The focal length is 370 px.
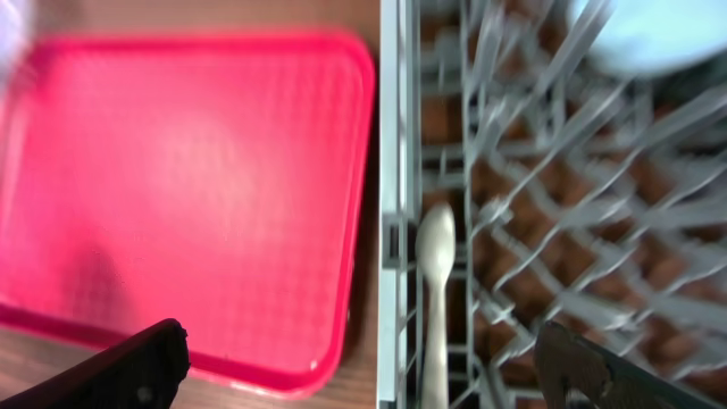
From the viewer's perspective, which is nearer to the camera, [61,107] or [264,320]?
[264,320]

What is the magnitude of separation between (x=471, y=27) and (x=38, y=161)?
0.452m

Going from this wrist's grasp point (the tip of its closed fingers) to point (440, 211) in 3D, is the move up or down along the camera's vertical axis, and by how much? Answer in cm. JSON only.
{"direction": "up", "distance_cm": 2.9}

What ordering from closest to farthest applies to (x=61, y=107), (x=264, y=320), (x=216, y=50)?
(x=264, y=320) < (x=216, y=50) < (x=61, y=107)

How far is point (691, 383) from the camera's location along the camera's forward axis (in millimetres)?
232

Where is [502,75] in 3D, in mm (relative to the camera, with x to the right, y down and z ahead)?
(108, -97, 278)

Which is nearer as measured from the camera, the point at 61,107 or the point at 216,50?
the point at 216,50

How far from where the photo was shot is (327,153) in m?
0.314

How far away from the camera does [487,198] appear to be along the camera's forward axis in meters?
0.276

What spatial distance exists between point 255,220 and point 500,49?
240 millimetres

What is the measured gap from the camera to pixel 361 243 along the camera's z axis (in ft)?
0.979

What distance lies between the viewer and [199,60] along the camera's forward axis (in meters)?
0.357

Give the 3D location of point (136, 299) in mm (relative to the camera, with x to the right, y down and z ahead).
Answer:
(-208, 90, 341)

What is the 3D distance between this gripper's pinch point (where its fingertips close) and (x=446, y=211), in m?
0.173

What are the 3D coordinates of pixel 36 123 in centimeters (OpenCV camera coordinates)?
(-35.1, -8.7, 39.6)

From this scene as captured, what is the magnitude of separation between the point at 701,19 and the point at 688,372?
20.6 centimetres

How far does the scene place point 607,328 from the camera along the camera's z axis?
0.243 m

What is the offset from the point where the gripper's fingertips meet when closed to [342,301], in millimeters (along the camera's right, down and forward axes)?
(-13, 41, 191)

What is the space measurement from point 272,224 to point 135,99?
20.2cm

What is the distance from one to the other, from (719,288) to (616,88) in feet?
0.477

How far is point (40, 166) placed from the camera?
15.29 inches

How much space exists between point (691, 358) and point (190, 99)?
1.444ft

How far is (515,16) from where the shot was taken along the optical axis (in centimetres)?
28.6

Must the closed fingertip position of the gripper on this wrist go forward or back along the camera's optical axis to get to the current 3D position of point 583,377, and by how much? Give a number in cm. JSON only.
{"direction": "back", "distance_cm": 2.0}

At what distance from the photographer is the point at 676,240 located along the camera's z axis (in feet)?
0.774

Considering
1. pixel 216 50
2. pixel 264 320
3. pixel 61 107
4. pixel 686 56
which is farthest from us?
pixel 61 107

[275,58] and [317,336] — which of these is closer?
[317,336]
